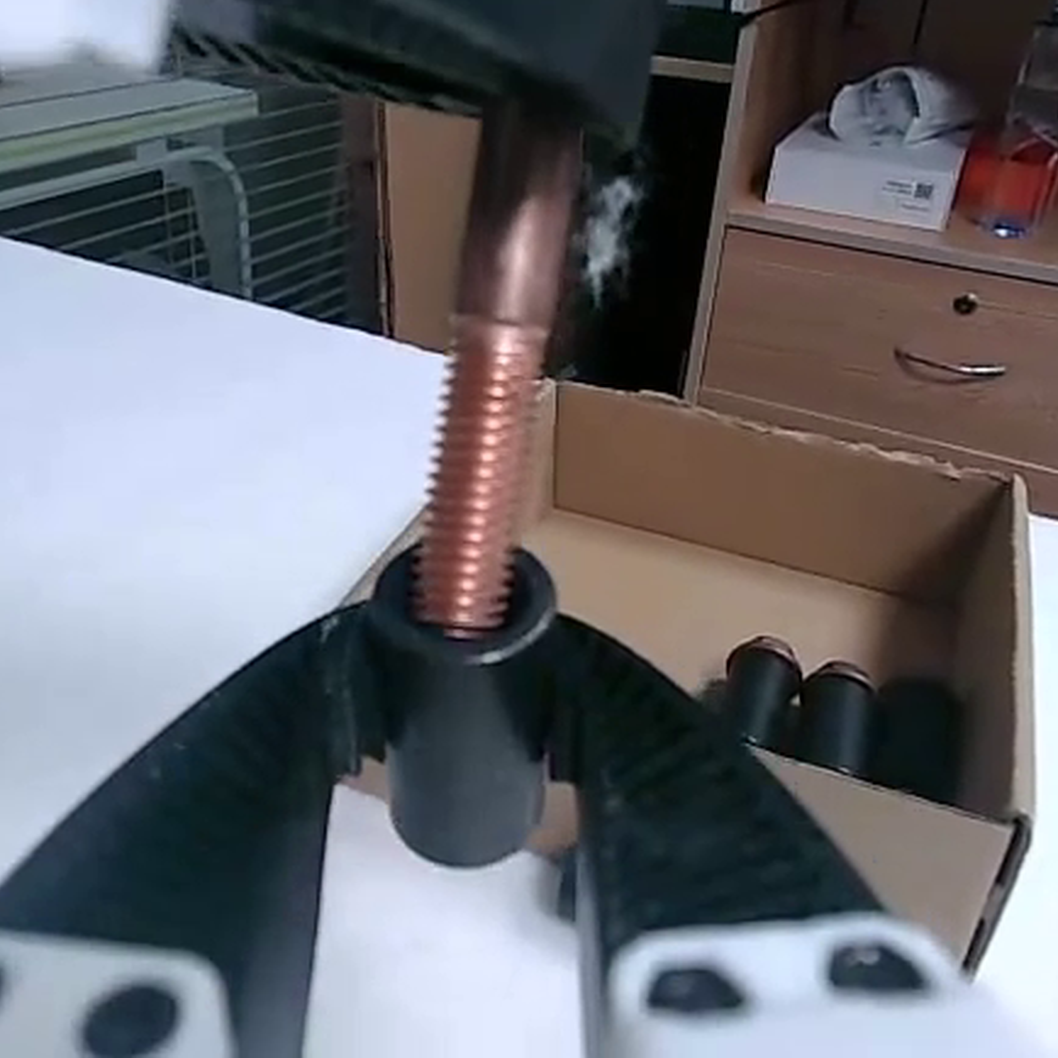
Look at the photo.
Which of these two is further from the camera: the copper bolt at pixel <527, 157>, the cardboard box at pixel <903, 186>? cardboard box
What's the physical length of the copper bolt at pixel <527, 157> in meters? 0.055
